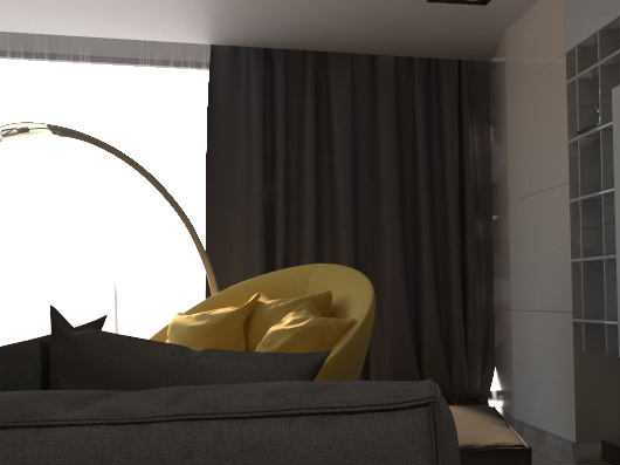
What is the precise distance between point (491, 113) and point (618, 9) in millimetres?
2816

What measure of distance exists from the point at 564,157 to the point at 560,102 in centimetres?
31

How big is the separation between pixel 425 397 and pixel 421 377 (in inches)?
244

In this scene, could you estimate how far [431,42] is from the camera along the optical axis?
6.95 m

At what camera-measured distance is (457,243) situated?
7.47 meters

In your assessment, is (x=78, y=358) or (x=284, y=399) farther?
(x=78, y=358)

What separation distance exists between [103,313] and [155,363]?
18.7 feet

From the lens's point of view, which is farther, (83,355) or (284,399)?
(83,355)

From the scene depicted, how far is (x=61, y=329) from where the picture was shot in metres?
1.84

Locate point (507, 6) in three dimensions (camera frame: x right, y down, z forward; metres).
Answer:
(1.15, -1.34, 6.02)

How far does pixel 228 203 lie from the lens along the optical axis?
23.8ft

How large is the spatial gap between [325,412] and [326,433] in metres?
0.03

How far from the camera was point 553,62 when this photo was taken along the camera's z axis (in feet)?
18.4

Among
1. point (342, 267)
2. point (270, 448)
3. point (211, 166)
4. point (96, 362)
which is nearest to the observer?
point (270, 448)

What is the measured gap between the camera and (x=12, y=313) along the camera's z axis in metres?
7.31

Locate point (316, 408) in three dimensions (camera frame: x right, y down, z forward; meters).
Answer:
(0.01, 0.25, 1.49)

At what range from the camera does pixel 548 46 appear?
18.8ft

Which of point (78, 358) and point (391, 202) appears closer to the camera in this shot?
point (78, 358)

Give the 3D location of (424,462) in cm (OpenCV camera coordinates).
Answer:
(16, 33, 146)

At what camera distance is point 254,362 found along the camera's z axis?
72.2 inches

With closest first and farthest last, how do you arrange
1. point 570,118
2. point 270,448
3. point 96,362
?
point 270,448, point 96,362, point 570,118

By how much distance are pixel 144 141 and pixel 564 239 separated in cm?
324

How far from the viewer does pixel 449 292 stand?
7.52 m
